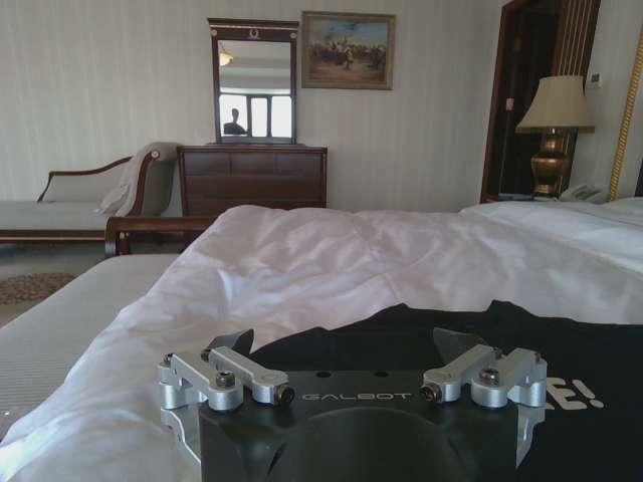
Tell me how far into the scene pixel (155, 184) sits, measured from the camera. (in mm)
2975 millimetres
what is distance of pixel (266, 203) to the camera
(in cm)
318.7 centimetres
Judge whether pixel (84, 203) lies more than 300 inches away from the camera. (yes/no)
no
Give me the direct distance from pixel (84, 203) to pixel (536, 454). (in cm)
360.3 centimetres
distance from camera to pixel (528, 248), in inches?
42.7 inches
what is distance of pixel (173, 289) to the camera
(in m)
0.680 metres
